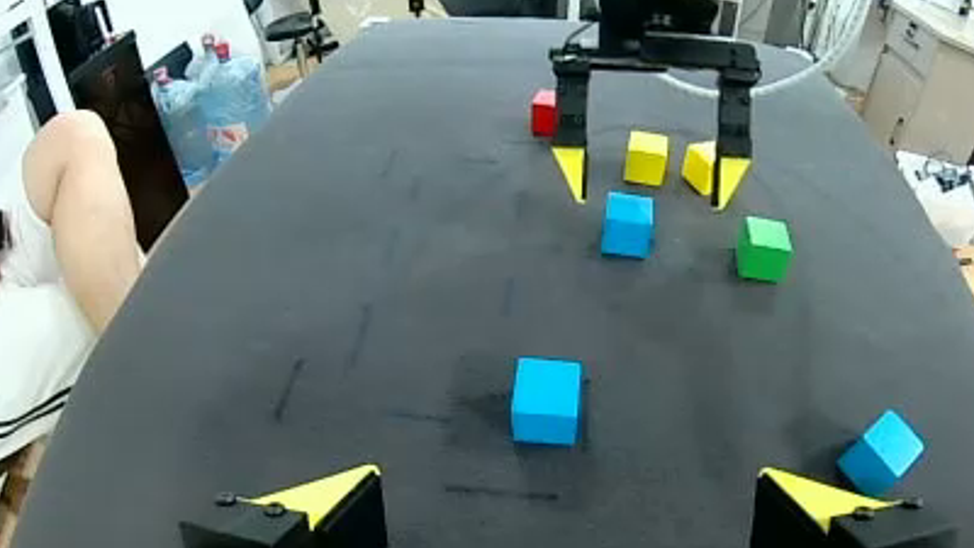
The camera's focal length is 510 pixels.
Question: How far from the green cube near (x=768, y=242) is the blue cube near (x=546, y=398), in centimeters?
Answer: 18cm

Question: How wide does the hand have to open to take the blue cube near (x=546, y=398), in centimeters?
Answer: 3cm

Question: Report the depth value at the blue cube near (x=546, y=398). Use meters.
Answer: 0.23m

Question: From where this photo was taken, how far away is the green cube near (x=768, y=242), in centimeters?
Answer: 31cm

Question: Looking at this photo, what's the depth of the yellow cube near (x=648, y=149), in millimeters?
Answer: 381mm

